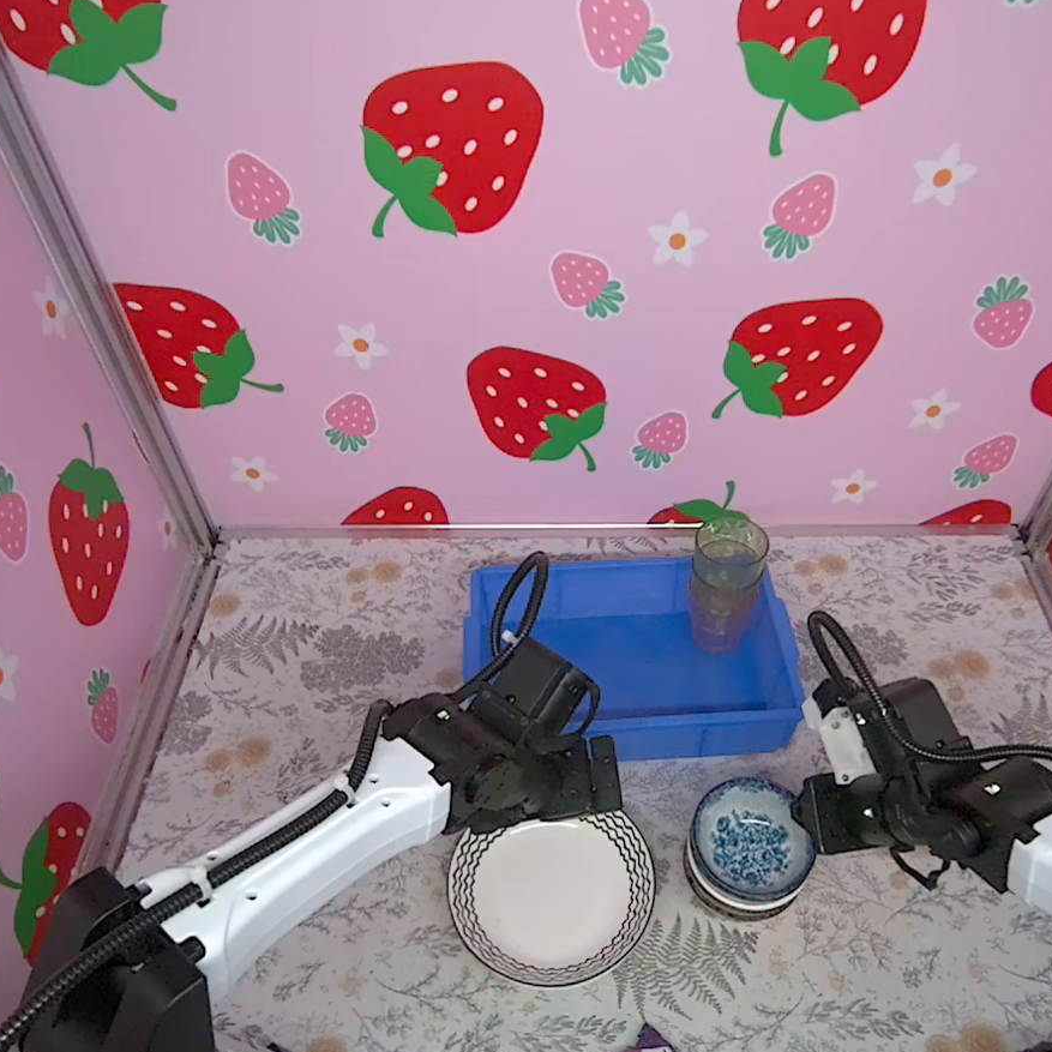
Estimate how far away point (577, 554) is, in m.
1.219
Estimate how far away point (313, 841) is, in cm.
49.4
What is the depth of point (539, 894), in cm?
87.8
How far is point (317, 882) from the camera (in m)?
0.495
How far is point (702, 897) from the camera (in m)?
0.836
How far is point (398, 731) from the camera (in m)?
0.574
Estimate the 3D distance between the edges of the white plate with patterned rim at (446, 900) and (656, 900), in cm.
20.8
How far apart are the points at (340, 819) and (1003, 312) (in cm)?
94.6
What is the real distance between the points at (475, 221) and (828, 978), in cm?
85.9
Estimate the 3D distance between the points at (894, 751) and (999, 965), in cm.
36.4
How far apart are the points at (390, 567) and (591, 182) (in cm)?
55.3
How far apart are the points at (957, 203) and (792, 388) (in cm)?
26.7
